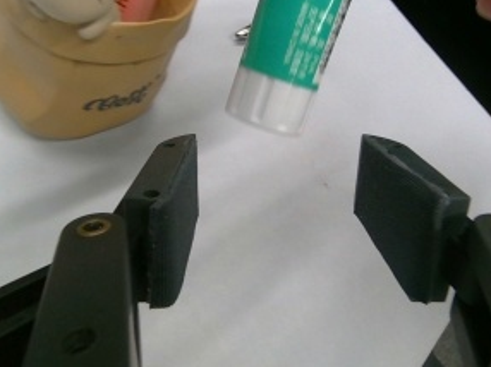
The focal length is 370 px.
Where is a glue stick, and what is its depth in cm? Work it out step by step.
Location: (299, 36)
Edges: (252, 22), (332, 48)
Apparent span = sqrt((332 - 252)**2 + (48 - 22)**2) = 84 px
Physical span ~ 2.3 cm
Distance from the camera = focal length * physical span / apparent span = 370 * 2.3 / 84 = 10.1 cm
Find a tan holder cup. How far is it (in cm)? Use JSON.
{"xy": [72, 66], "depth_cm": 14.3}
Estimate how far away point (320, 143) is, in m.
0.27
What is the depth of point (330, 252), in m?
0.23
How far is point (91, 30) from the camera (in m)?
0.13
